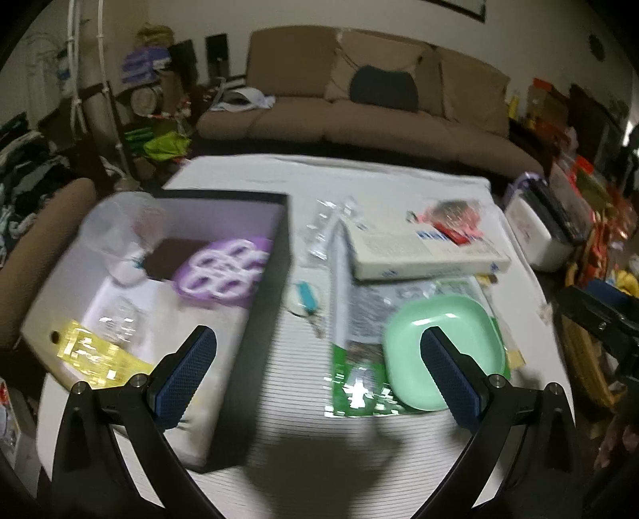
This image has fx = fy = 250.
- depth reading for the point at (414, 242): 34.1 cm
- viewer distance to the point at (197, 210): 31.2 cm
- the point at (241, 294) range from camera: 24.7 cm
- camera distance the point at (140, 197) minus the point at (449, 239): -6.1 cm
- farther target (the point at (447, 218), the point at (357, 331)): the point at (447, 218)
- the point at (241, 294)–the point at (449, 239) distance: 31.8 cm
